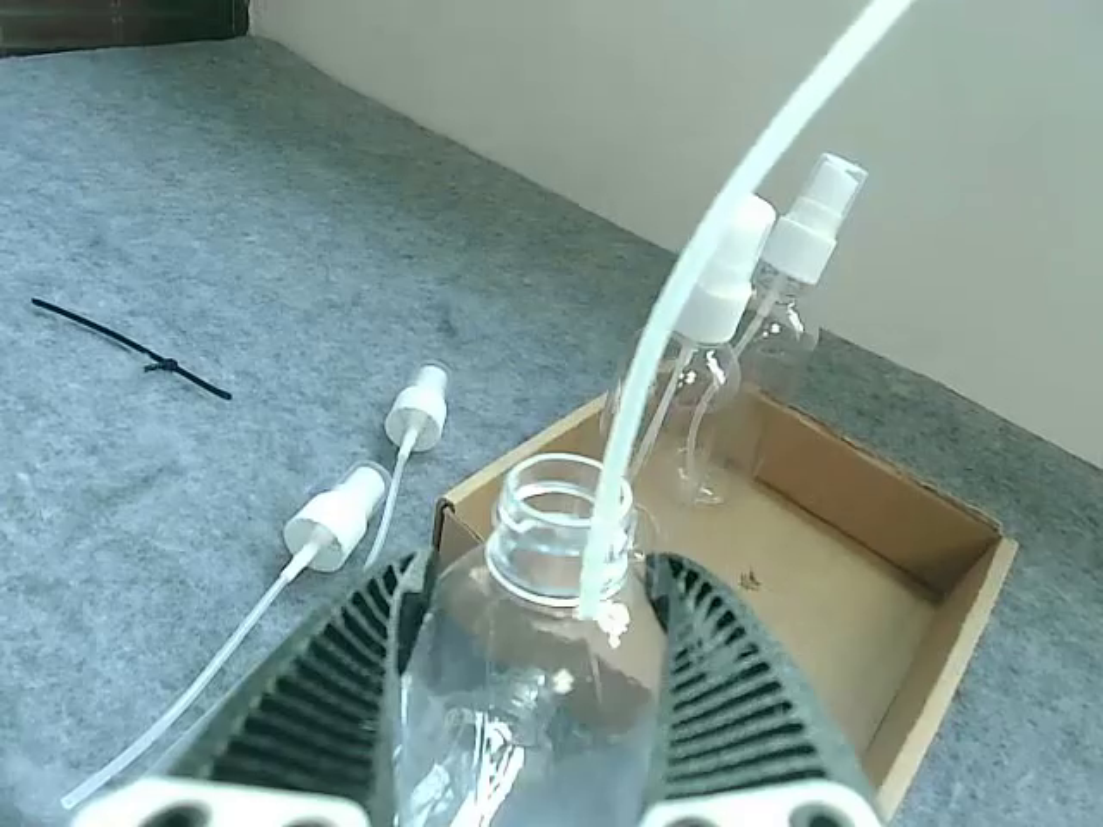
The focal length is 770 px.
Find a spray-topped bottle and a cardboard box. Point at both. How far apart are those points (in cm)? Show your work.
Spray-topped bottle: pixel (776, 336), depth ~ 28.2 cm
Cardboard box: pixel (874, 576), depth ~ 31.5 cm
Difference across the image ~ 10.5 cm
Depth difference = 31.5 - 28.2 = 3.3 cm
Total distance = sqrt(difference across the image**2 + depth difference**2) = sqrt(10.5**2 + 3.3**2) = 11.0 cm
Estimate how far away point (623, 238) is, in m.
0.517
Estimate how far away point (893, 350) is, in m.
0.458
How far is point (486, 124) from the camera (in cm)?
57.2
